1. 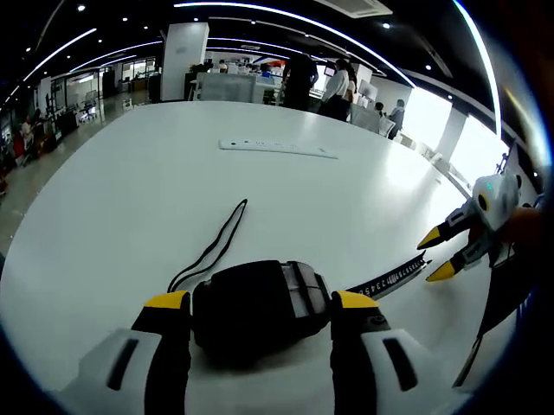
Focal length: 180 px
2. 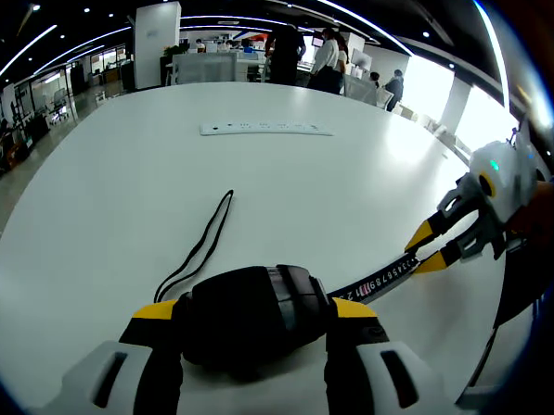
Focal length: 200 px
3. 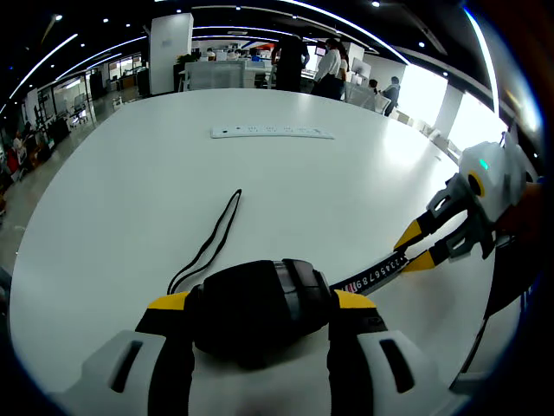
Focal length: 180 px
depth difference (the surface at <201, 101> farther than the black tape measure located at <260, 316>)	17.6 in
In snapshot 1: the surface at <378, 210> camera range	10.7 in
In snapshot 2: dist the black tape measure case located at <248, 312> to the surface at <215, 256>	4.1 in
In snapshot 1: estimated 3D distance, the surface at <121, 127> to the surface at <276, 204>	23.1 in
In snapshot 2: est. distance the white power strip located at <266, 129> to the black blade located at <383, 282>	13.0 in
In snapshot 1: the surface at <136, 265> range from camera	5.5 in
